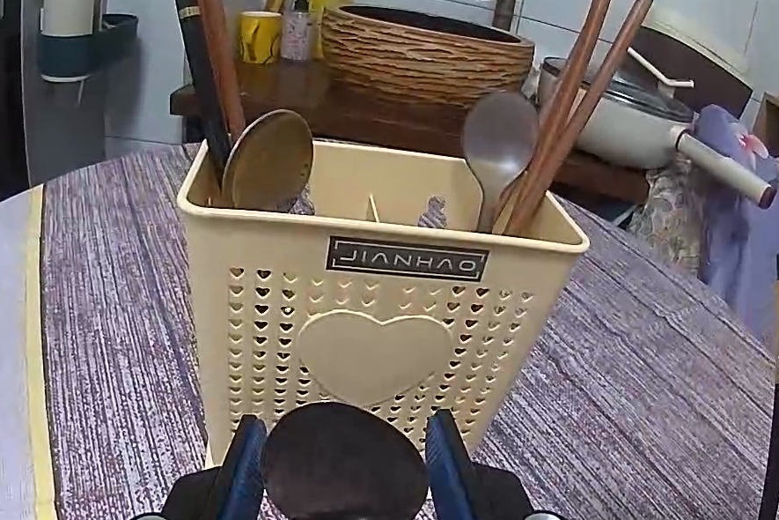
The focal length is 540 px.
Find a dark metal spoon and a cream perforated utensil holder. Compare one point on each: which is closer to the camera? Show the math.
Dark metal spoon: at (345, 472), depth ≈ 11.4 cm
Cream perforated utensil holder: at (376, 314), depth ≈ 18.7 cm
Compare the depths: 11.4 < 18.7
Answer: dark metal spoon
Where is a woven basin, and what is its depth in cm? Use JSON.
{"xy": [424, 49], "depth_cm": 74.5}
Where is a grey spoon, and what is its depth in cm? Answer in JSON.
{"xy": [499, 142], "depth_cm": 21.2}
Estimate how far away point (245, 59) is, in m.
1.029
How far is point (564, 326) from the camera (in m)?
0.404
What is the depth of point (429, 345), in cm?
19.7
